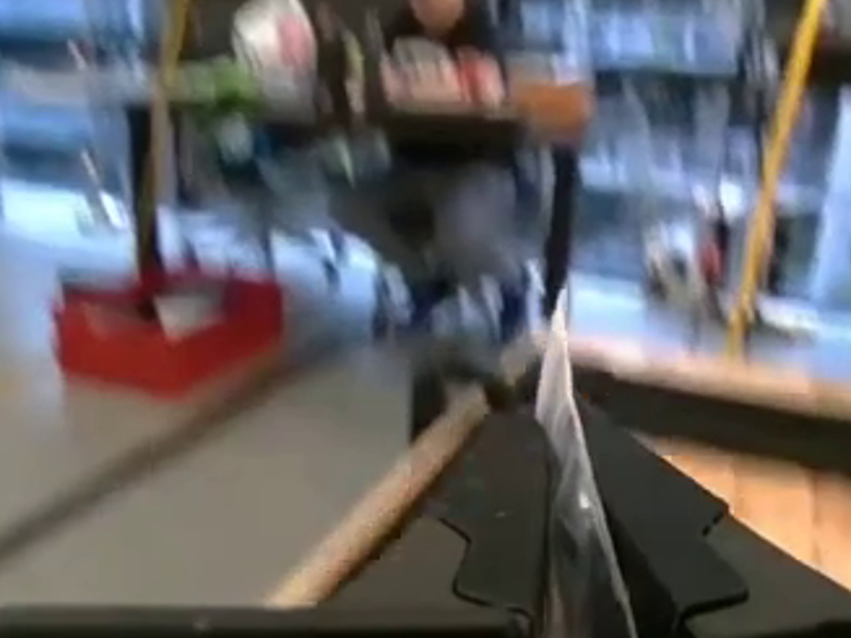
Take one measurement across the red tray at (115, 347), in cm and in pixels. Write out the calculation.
Actual size ≈ 62.1 cm
Opposite edges: (55, 334), (282, 334)
Apparent size = 282 - 55 = 227 px
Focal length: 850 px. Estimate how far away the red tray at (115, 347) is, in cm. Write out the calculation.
Depth = focal length * actual size / apparent size = 850 * 62.1 / 227 = 232.5 cm
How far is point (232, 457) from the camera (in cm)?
194.9
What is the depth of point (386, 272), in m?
2.728
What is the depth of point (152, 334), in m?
2.139
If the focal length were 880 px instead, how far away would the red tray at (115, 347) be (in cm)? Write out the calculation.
Depth = focal length * actual size / apparent size = 880 * 62.1 / 227 = 240.7 cm
